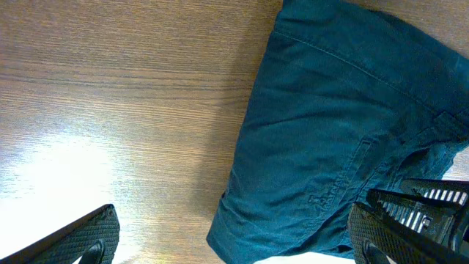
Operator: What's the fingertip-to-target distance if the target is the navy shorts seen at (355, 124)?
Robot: That's about 210 mm.
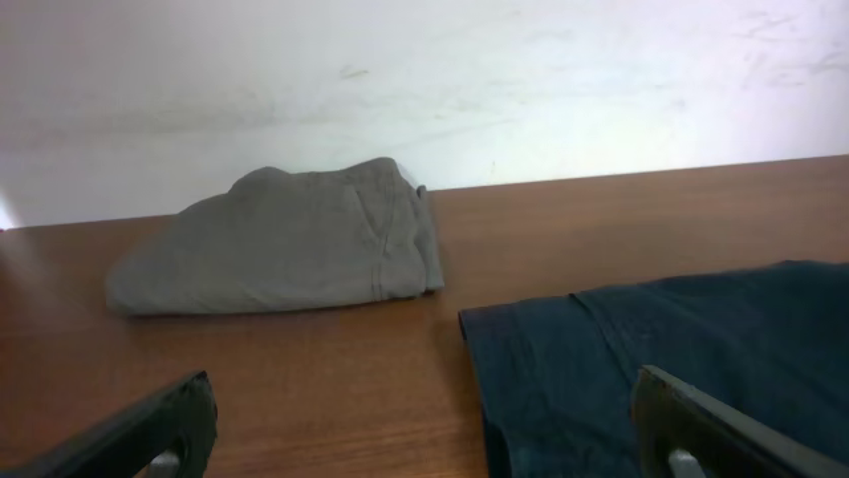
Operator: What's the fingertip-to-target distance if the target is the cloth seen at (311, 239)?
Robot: That's about 387 mm.
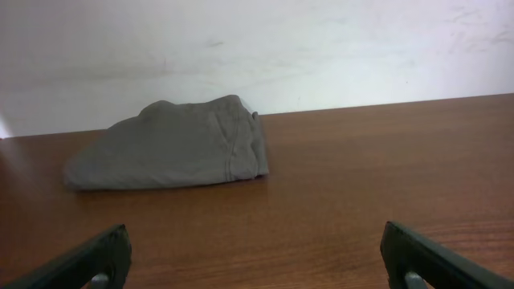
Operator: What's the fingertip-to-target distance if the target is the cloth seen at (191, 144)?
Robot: That's about 386 mm.
